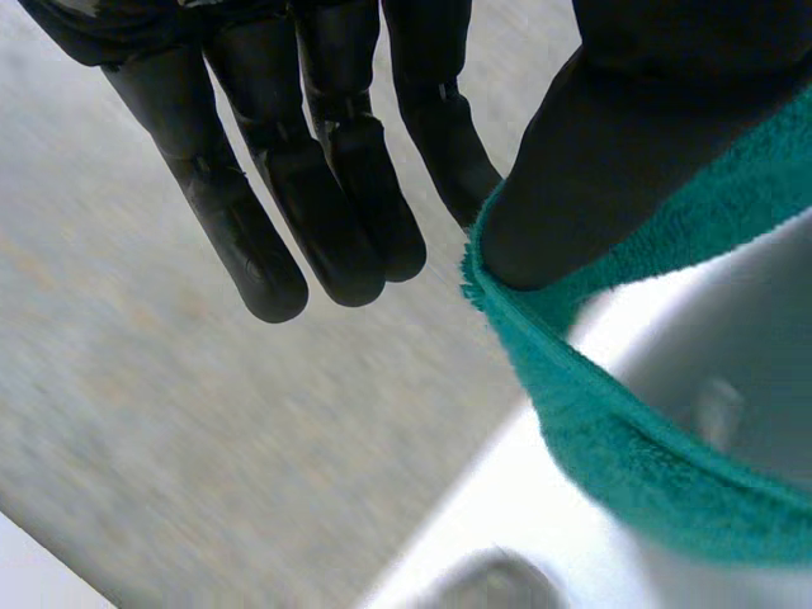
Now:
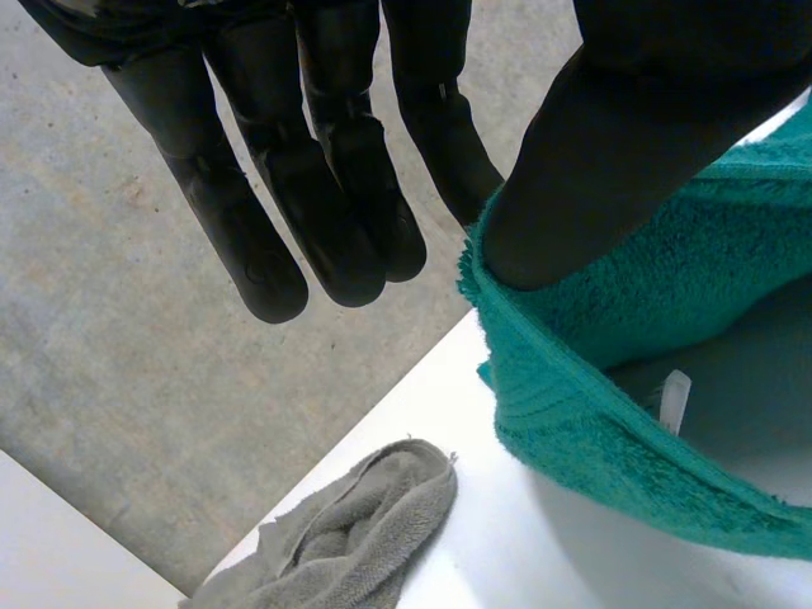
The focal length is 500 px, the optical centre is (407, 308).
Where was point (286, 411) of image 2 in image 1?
[356, 512]
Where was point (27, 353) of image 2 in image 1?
[99, 472]
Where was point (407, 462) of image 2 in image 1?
[502, 586]
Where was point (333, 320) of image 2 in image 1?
[396, 411]
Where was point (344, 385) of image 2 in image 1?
[414, 478]
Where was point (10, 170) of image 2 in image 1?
[82, 295]
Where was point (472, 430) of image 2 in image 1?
[569, 540]
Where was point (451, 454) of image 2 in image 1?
[548, 570]
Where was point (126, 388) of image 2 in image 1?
[194, 500]
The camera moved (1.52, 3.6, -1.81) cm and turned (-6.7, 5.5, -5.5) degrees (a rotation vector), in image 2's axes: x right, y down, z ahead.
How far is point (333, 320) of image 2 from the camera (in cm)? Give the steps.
In image 1: (396, 411)
Lens distortion: small
Corrected for the turn = (396, 411) rotated by (6.7, -5.5, 5.5) degrees = (341, 348)
Disparity in y = 348 - 320 = 28 px
Pixels from centre = 348 - 308 = 40 px
Depth = (focal length * move down - pixels from centre * move ahead) / disparity = (500 * 3.6 - 40 * (-1.81)) / 28 = (1800 - (-72.4)) / 28 = 1872.4 / 28 = 66.9 cm
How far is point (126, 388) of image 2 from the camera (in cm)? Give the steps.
In image 1: (194, 500)
Lens distortion: small
Corrected for the turn = (194, 500) rotated by (6.7, -5.5, 5.5) degrees = (128, 420)
Disparity in y = 420 - 388 = 32 px
Pixels from centre = 420 - 308 = 112 px
Depth = (focal length * move down - pixels from centre * move ahead) / disparity = (500 * 3.6 - 112 * (-1.81)) / 32 = (1800 - (-202.72)) / 32 = 2002.72 / 32 = 62.6 cm
